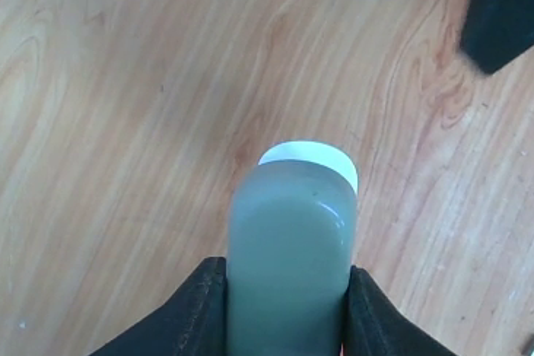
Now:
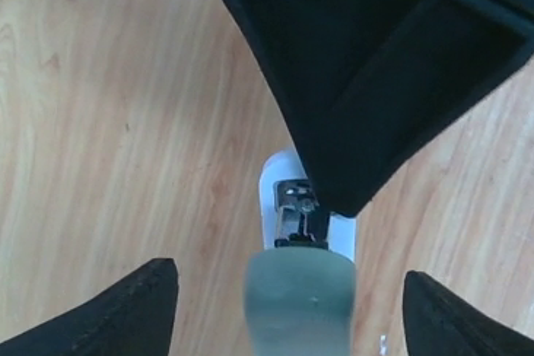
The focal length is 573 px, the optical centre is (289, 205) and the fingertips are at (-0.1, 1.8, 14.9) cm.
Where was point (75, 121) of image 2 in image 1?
[110, 76]
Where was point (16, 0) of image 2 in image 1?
out of view
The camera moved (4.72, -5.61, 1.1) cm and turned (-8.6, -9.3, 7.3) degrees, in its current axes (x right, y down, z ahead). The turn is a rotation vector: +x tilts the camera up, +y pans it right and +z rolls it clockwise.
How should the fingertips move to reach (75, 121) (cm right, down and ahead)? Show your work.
Match in image 1: (110, 76)
Lens distortion: small
Without the rotation = (110, 76) rotated by (8.6, 9.3, -7.3) degrees = (182, 7)
Disparity in y = 7 − 121 = -114 px
Pixels from centre = 7 − 205 = -198 px
Depth = (focal length × move down − pixels from centre × move ahead) / disparity = (573 × (-5.61) − (-198) × 1.1) / (-114) = (-3214.53 − (-217.8)) / (-114) = -2996.73 / (-114) = 26.3 cm
Right of the camera = (x − centre x) × depth / focal length = (75 − 289) × 26.3 / 573 = -9.8 cm
Down from the camera = (y − centre y) × depth / focal length = (121 − 205) × 26.3 / 573 = -3.9 cm
From the fingertips = (right, down, depth) − fingertips = (-9.8, -3.9, 26.3) − (-0.1, 1.8, 14.9) = (-9.7, -5.7, 11.4) cm
Between the fingers? no
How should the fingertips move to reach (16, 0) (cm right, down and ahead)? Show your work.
Match in image 1: out of view, so can't triangulate
Depth ≈ 26.1 cm
Right of the camera ≈ -12.6 cm
Down from the camera ≈ -9.4 cm
From the fingertips = (right, down, depth) − fingertips = (-12.6, -9.4, 26.1) − (-0.1, 1.8, 14.9) = (-12.5, -11.2, 11.2) cm
Between the fingers? no
